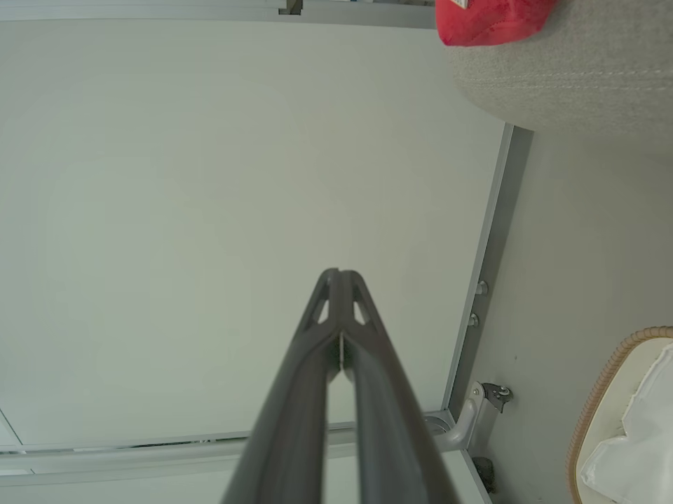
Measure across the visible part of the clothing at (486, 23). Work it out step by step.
Actual size: about 6.2 cm
Opposite edges: (437, 23), (544, 23)
Apparent size = 544 - 437 = 107 px
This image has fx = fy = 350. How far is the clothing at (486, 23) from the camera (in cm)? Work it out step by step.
Distance = focal length * actual size / apparent size = 350 * 6.2 / 107 = 20.3 cm
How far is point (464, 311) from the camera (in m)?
0.872
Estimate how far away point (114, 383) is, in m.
0.873
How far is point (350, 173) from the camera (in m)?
0.677
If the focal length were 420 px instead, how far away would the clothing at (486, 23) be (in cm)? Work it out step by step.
Distance = focal length * actual size / apparent size = 420 * 6.2 / 107 = 24.3 cm
